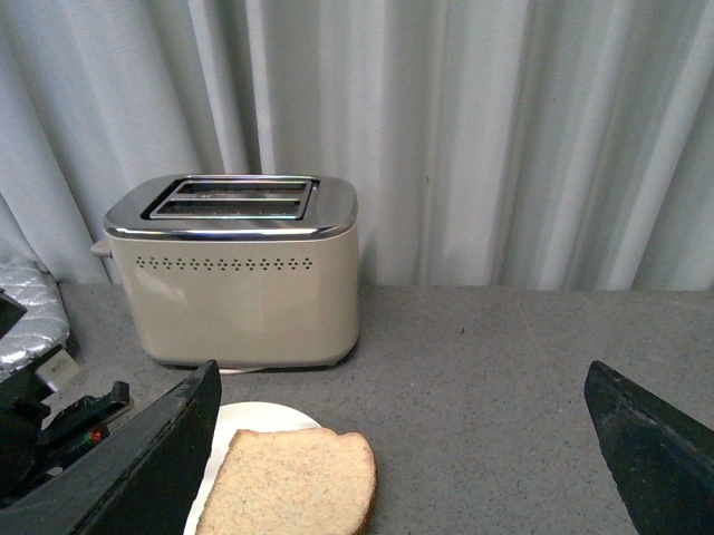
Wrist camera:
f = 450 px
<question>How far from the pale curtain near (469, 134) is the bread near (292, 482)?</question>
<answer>Around 0.45 metres.</answer>
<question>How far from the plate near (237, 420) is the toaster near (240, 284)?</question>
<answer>Around 0.13 metres.</answer>
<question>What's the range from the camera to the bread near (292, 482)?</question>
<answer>Around 0.36 metres.</answer>
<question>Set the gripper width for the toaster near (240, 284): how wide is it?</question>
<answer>Around 0.24 metres.</answer>
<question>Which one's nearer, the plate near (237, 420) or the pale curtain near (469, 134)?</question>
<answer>The plate.</answer>
